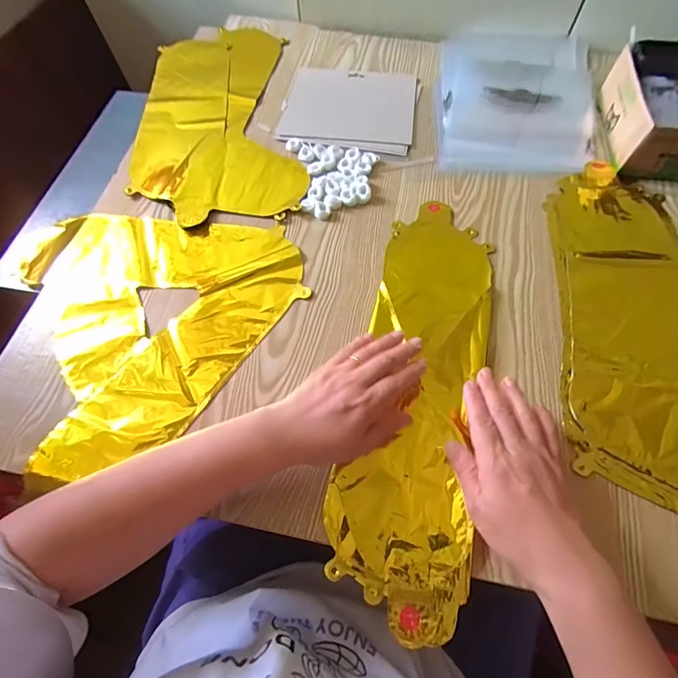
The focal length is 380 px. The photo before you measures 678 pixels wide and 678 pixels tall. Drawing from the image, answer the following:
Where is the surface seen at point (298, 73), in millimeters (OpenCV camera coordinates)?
(-68, -445, 631)

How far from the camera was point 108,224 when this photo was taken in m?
0.493

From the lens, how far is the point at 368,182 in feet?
1.682

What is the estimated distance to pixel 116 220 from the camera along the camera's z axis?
19.60 inches

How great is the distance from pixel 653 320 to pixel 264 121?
0.584 meters

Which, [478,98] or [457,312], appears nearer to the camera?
[457,312]

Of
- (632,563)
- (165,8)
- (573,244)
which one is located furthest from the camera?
(165,8)

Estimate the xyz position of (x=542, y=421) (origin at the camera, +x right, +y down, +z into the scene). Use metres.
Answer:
(0.176, 0.071, 0.325)

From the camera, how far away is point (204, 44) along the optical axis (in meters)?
0.680

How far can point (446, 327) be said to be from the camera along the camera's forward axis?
410 millimetres

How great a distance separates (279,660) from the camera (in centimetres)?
25.8

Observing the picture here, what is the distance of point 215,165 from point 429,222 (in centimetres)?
31.3

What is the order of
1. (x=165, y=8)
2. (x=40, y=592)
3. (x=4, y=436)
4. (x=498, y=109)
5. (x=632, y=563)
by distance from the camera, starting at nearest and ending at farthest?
(x=40, y=592)
(x=632, y=563)
(x=4, y=436)
(x=498, y=109)
(x=165, y=8)

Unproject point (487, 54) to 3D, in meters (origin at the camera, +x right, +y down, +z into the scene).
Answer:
(0.247, -0.474, 0.627)

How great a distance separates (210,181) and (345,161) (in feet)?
0.622

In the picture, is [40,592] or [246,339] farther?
[246,339]

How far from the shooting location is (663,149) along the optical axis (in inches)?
18.46

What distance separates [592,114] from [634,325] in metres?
0.370

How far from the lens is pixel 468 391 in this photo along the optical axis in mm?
339

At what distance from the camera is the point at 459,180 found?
1.700 feet

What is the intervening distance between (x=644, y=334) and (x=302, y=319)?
368 millimetres

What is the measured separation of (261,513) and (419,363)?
197 mm

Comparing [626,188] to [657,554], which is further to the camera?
[626,188]
